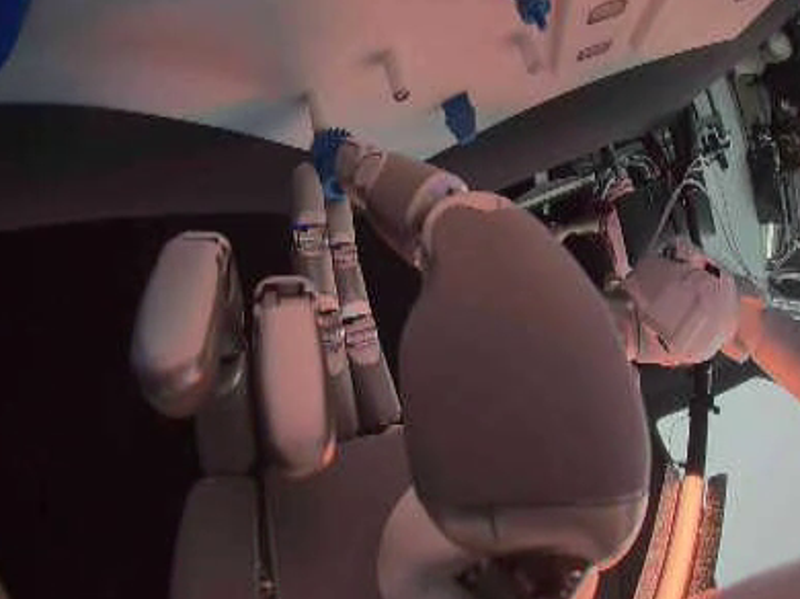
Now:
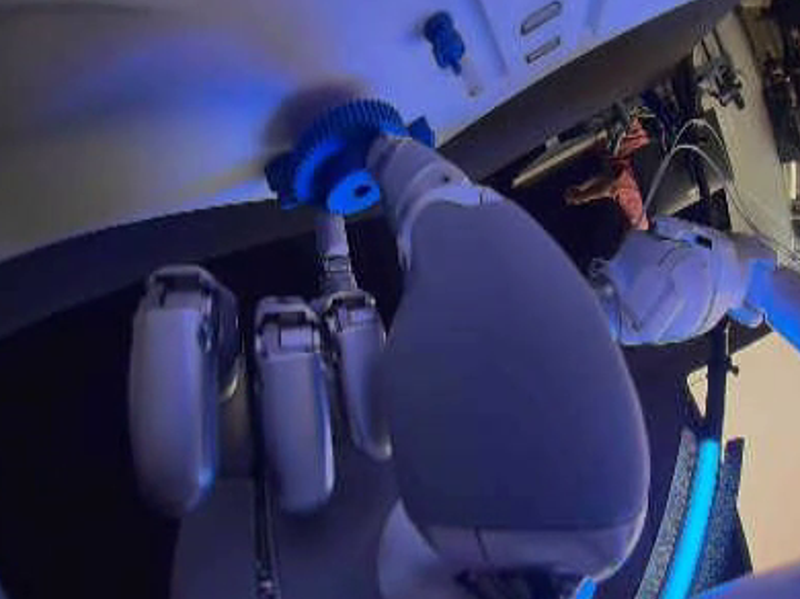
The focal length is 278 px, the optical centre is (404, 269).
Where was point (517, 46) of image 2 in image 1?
[579, 35]
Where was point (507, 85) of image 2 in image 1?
[552, 81]
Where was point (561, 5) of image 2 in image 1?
[625, 4]
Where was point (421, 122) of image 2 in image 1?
[461, 98]
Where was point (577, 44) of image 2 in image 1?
[620, 55]
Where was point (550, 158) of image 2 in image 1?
[539, 195]
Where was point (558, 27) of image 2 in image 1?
[615, 29]
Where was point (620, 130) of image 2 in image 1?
[609, 175]
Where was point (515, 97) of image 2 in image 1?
[546, 103]
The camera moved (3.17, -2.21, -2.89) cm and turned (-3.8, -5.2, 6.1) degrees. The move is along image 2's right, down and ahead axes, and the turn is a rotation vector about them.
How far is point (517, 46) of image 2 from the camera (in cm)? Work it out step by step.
Same point in image 1: (579, 35)
Lens distortion: too large to triangulate
Depth by eye ≈ 13.1 cm
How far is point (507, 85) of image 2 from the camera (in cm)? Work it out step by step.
Same point in image 1: (552, 81)
Lens distortion: too large to triangulate
Depth by eye ≈ 19.2 cm
